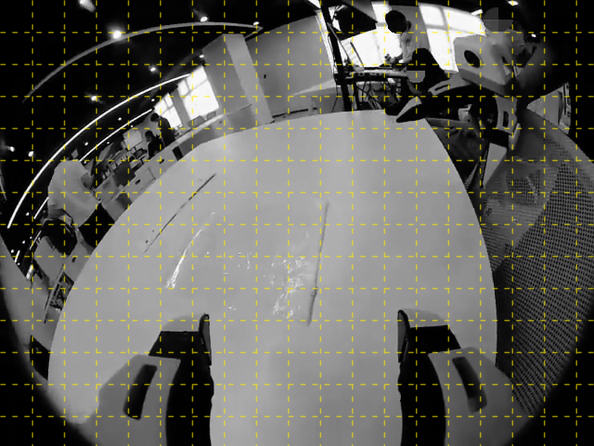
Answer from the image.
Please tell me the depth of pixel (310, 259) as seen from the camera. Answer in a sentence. It's about 22.0 cm away.
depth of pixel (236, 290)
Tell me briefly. About 21.3 cm from the camera.
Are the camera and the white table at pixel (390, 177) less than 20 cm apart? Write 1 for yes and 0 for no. 0
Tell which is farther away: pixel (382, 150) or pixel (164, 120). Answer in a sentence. I'd go with pixel (164, 120).
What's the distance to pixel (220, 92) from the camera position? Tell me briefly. Roughly 363.3 cm from the viewpoint.
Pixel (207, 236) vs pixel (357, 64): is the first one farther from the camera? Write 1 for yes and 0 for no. 0
